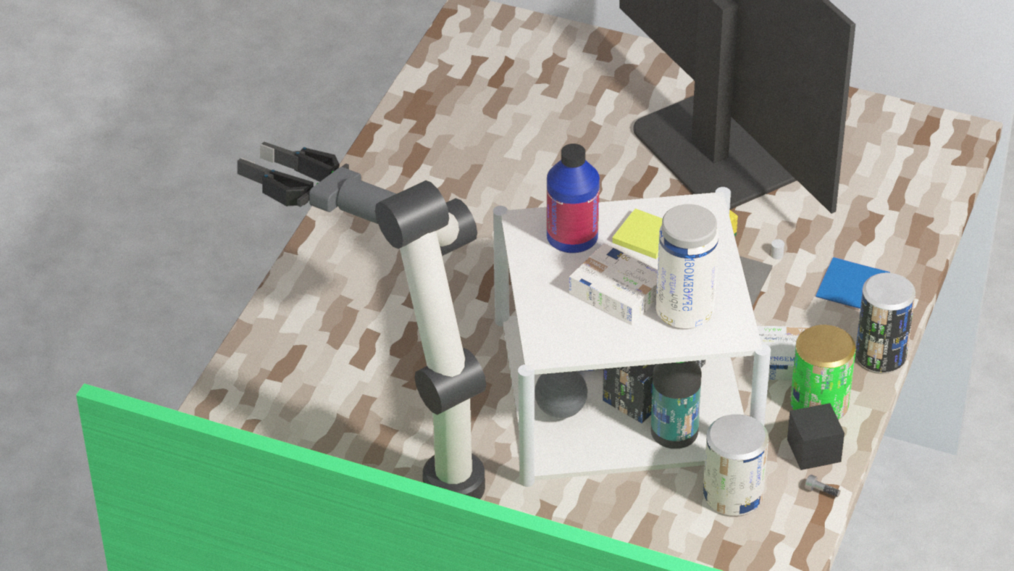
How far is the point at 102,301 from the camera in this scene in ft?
14.689

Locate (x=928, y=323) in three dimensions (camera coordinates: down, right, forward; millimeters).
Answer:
(58, 646, 4036)

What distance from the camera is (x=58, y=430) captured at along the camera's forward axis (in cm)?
426.6

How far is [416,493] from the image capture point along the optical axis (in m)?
2.952

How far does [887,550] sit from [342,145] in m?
1.301

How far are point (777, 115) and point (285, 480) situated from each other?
35.24 inches

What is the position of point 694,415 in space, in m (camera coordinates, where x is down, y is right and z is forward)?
(0.160, 0.231, 3.245)

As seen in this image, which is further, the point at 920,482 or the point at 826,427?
the point at 920,482

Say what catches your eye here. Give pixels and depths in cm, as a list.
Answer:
- can (823, 369): 324.0 cm
- jar (686, 266): 308.0 cm

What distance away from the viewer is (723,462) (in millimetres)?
3141

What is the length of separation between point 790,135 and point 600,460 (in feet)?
1.765

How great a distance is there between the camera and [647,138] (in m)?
3.691

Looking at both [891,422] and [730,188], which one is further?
[891,422]

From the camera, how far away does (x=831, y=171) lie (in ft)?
11.246

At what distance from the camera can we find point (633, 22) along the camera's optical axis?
12.649 feet

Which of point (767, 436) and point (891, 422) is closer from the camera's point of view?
point (767, 436)

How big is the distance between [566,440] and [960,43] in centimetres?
85.2

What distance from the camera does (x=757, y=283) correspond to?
137.32 inches
